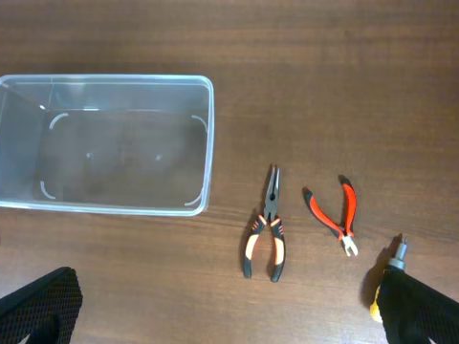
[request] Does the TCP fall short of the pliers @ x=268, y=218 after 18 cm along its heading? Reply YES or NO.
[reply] YES
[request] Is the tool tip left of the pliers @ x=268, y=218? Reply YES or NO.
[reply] YES
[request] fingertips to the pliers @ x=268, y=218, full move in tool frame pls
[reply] right 5.7 cm, down 18.6 cm and forward 32.2 cm
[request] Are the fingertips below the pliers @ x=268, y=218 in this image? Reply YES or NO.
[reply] YES
